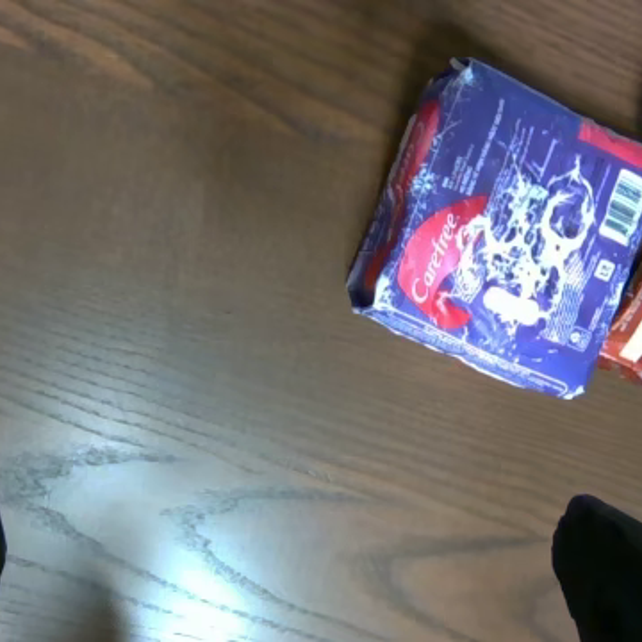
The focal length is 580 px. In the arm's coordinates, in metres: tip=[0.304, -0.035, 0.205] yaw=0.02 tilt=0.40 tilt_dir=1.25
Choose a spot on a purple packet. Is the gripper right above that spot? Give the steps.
Purple packet: at (493, 264)
Where the gripper would land: (219, 353)
Error right in the picture ≈ 0.118 m
Error up in the picture ≈ 0.047 m
Picture right, in the arm's axes = (cos(yaw), sin(yaw)) = (cos(0.02), sin(0.02)) = (1.000, 0.020)
Picture up, in the arm's axes = (-sin(yaw), cos(yaw)) = (-0.020, 1.000)
Move = error right · picture right + error up · picture up = 0.118 · (1.000, 0.020) + 0.047 · (-0.020, 1.000) = (0.117, 0.049) m
Goal = tip + move = (0.304, -0.035) + (0.117, 0.049) = (0.421, 0.014) m
Length of the move = √(0.117² + 0.049²) = 0.127 m
Lined up (within 0.02 m)? 0.127 ≥ 0.02, so no
